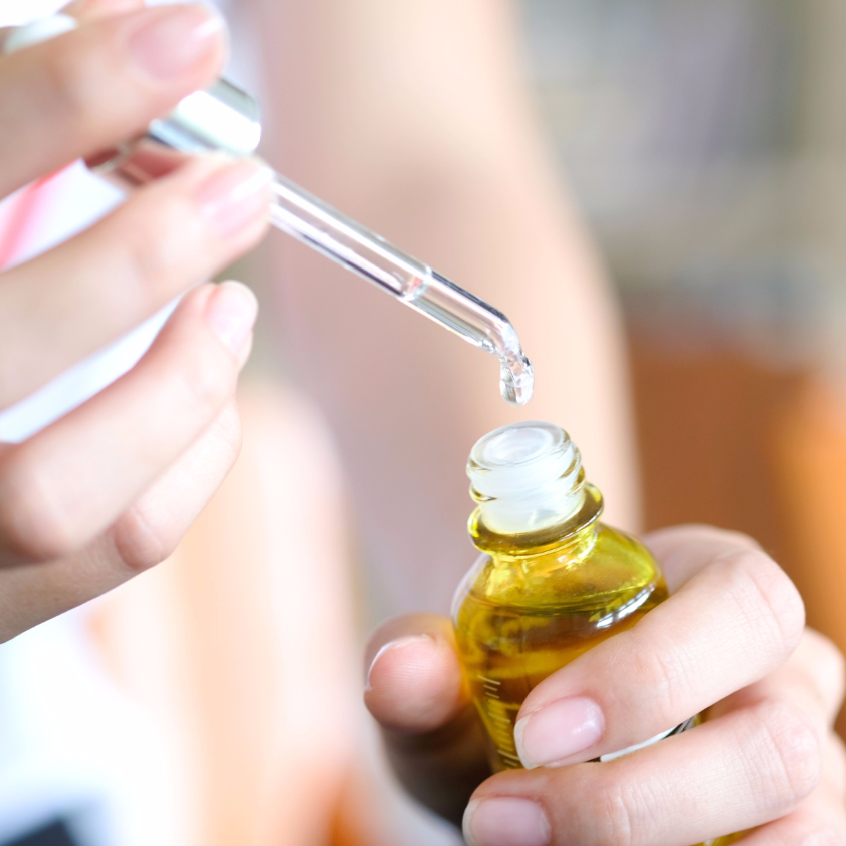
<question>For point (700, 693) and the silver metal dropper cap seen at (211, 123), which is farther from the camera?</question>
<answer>Point (700, 693).</answer>
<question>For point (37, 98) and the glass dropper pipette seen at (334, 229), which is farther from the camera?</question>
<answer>The glass dropper pipette seen at (334, 229).</answer>
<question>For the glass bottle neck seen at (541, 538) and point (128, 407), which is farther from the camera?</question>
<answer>The glass bottle neck seen at (541, 538).</answer>
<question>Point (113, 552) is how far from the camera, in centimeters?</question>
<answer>Approx. 20.4 centimeters.</answer>
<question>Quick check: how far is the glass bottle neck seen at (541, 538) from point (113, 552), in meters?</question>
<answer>Approx. 0.070 meters.</answer>
